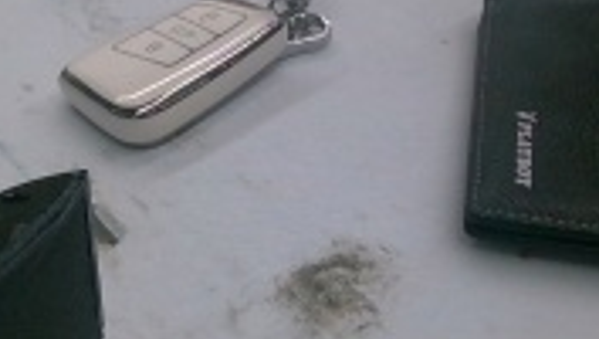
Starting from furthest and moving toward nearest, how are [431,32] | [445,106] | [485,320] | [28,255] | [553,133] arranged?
[431,32], [445,106], [553,133], [485,320], [28,255]

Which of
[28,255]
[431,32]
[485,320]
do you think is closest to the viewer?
[28,255]

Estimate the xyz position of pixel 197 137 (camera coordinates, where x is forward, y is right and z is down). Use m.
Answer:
(0.226, -0.031, -0.010)

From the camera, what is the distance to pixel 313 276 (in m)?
0.19

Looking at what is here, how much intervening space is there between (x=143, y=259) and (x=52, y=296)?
105 mm

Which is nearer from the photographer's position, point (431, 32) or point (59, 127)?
point (59, 127)

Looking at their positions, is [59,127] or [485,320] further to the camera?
[59,127]

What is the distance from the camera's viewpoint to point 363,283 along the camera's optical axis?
0.19 m

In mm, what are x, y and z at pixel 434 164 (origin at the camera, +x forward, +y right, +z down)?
(220, 40, -1)

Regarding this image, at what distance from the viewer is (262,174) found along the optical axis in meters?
0.21

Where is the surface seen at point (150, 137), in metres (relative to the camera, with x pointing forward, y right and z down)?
(0.216, -0.044, -0.009)

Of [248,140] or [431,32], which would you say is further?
[431,32]

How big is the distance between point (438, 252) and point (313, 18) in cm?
10.7

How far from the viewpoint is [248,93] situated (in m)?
0.24

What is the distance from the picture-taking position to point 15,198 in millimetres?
95

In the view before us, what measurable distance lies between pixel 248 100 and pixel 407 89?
0.05m

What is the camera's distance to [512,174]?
0.648ft

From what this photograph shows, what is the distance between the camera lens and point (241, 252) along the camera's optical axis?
0.19 m

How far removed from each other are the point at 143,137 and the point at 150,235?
0.107ft

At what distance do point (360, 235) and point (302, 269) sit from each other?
0.02 m

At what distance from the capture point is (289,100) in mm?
240

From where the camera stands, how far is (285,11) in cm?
25.3
